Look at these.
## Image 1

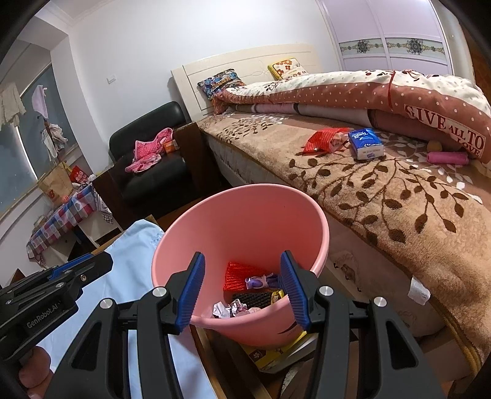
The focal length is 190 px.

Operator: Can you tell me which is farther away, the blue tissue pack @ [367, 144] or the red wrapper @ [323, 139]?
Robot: The red wrapper
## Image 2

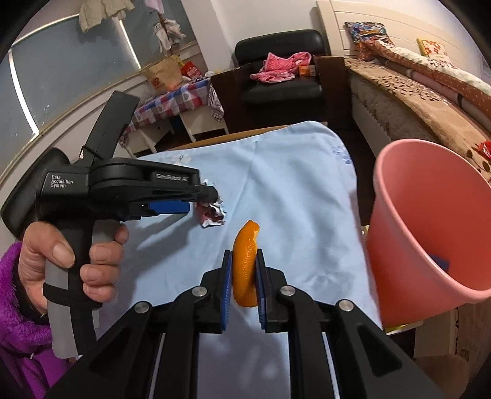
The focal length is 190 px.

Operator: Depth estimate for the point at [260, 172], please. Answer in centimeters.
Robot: Approx. 25.5cm
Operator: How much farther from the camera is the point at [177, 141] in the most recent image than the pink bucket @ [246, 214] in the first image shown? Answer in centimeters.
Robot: 148.1cm
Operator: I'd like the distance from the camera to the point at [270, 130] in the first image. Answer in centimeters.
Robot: Approx. 58.9cm
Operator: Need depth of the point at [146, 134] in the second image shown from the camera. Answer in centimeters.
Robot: Approx. 165.9cm
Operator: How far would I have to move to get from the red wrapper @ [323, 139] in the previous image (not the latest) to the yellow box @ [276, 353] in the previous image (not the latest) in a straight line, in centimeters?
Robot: Approx. 42.4cm
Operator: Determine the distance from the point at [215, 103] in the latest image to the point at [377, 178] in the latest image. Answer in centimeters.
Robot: Approx. 133.7cm
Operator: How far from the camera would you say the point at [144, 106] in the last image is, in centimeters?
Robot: Approx. 135.7cm
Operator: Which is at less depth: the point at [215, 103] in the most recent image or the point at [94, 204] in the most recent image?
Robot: The point at [94, 204] in the most recent image
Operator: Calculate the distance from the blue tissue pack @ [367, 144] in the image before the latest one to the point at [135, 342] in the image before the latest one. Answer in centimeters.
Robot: Approx. 45.9cm
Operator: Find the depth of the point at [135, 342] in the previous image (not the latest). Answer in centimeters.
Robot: Approx. 16.2cm
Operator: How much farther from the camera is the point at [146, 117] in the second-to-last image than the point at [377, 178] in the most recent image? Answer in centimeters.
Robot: 134.0cm
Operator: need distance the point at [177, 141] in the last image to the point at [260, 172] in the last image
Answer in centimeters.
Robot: Approx. 182.7cm
